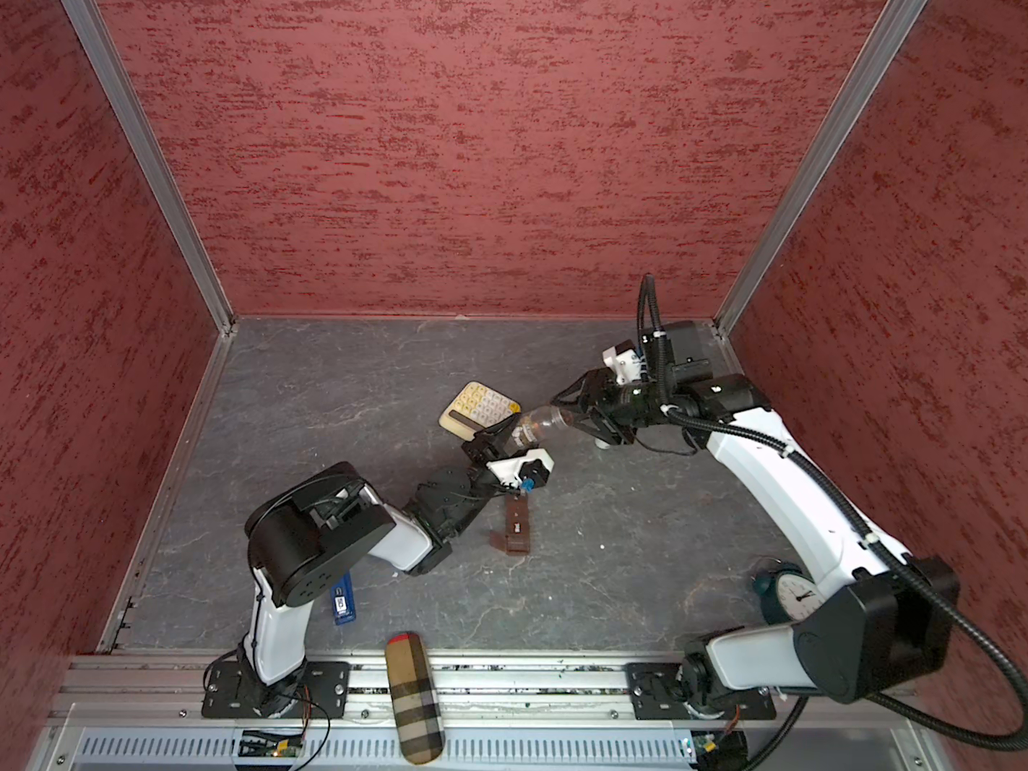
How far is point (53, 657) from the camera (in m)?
0.748
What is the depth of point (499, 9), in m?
0.766
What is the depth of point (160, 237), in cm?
101.2
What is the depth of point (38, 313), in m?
0.711
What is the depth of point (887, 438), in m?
0.810
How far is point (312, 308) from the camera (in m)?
1.258
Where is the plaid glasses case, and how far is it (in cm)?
(415, 694), 72.6 cm
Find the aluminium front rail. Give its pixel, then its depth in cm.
(412, 732), 70.5 cm
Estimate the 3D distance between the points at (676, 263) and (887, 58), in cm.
45.7
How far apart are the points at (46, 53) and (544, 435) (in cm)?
88.8
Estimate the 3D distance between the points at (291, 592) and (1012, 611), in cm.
84.0
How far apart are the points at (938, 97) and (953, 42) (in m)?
0.066
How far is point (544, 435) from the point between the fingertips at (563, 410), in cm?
4.8
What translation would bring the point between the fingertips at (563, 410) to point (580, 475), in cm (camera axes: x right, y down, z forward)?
7.2, 13.7, 18.6
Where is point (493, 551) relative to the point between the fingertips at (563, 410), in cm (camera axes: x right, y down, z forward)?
-9.9, 24.7, 8.8
